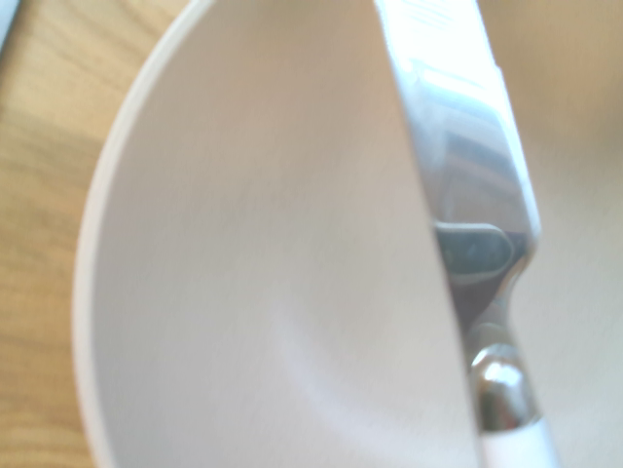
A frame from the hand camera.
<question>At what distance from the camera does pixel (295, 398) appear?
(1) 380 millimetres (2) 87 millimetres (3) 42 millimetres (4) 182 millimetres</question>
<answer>4</answer>
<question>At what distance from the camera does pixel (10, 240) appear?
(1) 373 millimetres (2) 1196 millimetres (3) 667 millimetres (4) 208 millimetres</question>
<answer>4</answer>
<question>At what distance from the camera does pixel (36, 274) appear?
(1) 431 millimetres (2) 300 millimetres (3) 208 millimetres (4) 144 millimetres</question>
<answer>3</answer>
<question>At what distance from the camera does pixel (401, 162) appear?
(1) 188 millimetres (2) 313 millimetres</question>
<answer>1</answer>
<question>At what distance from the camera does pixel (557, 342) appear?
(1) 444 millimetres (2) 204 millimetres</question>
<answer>2</answer>
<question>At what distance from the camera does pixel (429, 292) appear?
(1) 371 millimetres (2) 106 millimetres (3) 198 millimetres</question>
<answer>3</answer>
